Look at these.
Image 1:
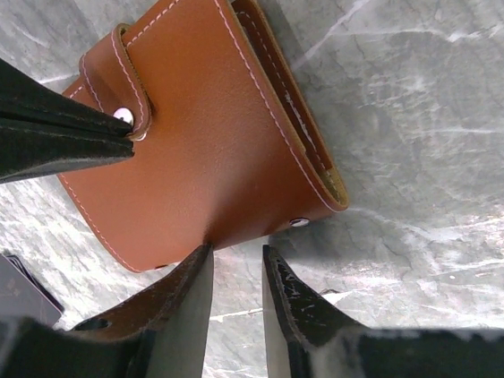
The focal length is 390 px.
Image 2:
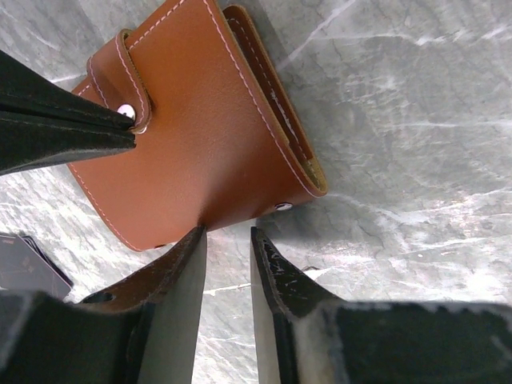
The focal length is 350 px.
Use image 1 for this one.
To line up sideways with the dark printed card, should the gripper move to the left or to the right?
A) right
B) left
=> B)
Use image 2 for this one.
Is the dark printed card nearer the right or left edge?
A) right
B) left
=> B)
